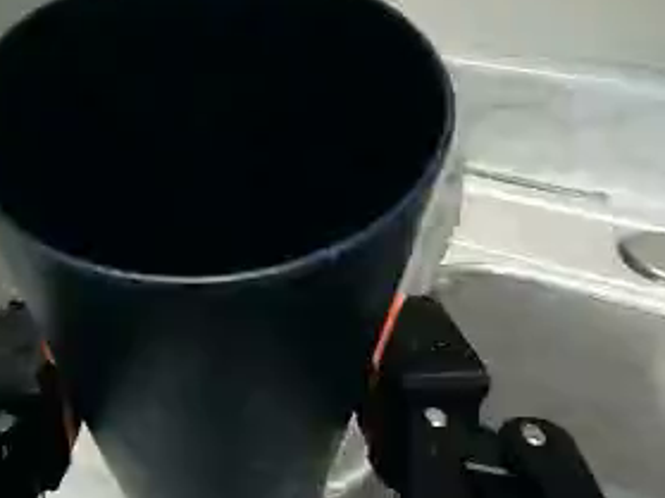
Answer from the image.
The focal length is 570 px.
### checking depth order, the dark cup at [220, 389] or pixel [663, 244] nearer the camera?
The dark cup at [220, 389], it seems.

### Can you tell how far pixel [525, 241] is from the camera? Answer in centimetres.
Looks like 46.5 cm.

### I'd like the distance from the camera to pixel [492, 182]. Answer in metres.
Depth: 0.516 m.

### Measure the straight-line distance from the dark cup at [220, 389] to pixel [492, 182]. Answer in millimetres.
The distance is about 457 mm.

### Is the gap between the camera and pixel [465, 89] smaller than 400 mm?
no

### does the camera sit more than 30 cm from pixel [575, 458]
no

